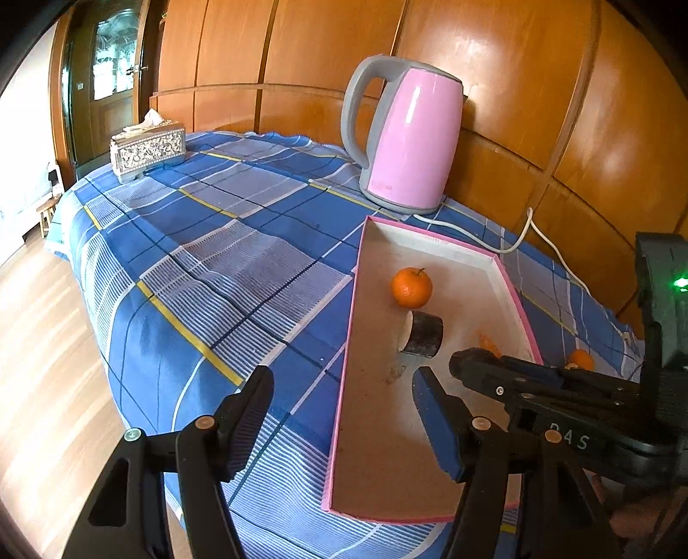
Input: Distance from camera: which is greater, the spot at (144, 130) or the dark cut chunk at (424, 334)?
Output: The spot at (144, 130).
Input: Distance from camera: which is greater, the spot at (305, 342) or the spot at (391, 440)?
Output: The spot at (305, 342).
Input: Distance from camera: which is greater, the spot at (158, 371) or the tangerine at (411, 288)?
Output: The tangerine at (411, 288).
